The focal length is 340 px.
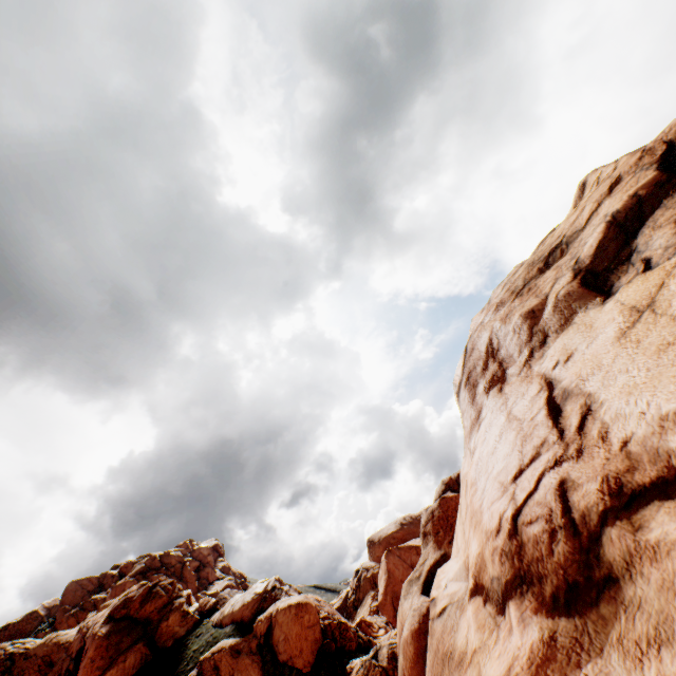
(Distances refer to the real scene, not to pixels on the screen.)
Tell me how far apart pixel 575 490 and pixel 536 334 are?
5.20 meters

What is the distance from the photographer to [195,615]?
40.5m

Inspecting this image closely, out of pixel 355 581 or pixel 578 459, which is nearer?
pixel 578 459

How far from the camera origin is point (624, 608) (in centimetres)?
410

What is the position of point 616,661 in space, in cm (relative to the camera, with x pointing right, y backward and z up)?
(329, -399, -382)

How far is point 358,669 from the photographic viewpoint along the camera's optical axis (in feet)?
87.2

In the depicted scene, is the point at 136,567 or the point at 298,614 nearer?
the point at 298,614

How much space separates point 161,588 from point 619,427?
185 ft

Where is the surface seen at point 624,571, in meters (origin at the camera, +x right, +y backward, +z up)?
(3.57, -4.21, -2.91)

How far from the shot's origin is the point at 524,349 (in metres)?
9.83

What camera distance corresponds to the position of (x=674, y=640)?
3.47m

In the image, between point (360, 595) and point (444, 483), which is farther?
point (360, 595)

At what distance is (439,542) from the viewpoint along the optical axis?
53.5 feet

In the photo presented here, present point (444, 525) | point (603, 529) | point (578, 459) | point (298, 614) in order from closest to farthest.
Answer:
point (603, 529), point (578, 459), point (444, 525), point (298, 614)

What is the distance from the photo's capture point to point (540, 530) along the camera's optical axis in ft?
17.7

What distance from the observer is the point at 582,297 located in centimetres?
824

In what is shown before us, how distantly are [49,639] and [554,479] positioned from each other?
7352 centimetres

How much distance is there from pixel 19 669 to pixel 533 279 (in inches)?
2963

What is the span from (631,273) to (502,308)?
16.8ft

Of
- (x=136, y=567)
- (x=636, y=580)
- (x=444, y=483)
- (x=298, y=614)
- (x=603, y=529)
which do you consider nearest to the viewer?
(x=636, y=580)

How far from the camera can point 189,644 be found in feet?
120

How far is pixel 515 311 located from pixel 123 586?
93.6 m

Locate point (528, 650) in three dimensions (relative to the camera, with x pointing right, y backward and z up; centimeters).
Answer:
(275, -488, -451)
